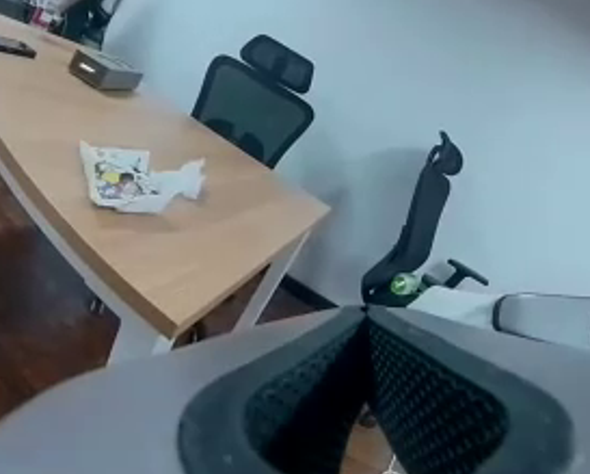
closer one (point (329, 271), the pack @ (119, 176)) - the pack @ (119, 176)
point (420, 230) distance from viewpoint - 144 cm
estimated depth of point (381, 102) - 166 cm
depth to point (441, 182) - 150 cm
